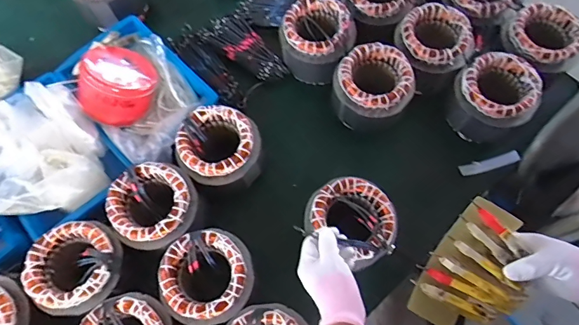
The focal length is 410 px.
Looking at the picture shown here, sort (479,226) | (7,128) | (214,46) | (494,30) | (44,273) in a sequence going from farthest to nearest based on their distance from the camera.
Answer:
(214,46) > (494,30) > (7,128) > (44,273) > (479,226)

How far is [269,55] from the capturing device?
2.964 ft

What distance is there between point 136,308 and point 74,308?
11.4cm

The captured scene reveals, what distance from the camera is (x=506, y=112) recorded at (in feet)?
2.44

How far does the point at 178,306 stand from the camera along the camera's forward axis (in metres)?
0.62

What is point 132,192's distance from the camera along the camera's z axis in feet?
2.29

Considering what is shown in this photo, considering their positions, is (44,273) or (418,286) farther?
(44,273)

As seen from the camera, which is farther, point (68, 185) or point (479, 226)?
point (68, 185)

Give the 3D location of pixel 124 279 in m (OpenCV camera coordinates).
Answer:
(-0.267, 0.190, 0.669)

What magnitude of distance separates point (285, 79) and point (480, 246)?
537 millimetres

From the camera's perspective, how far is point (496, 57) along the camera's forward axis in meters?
0.78

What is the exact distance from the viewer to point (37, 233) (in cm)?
72.8

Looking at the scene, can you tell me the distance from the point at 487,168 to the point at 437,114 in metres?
0.15

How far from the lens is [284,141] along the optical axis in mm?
914

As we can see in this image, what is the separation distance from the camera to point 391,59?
2.597 ft

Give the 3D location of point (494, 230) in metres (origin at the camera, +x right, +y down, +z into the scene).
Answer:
(0.262, 0.086, 0.528)

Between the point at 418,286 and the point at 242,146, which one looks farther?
the point at 242,146

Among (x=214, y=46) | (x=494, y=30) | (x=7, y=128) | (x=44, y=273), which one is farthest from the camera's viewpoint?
(x=214, y=46)

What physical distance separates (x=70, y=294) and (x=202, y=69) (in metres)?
0.50

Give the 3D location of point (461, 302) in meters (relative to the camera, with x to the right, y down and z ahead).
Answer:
(0.219, 0.178, 0.526)

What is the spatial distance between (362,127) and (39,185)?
624 millimetres

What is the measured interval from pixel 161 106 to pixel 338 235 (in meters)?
0.45

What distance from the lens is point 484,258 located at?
531 mm
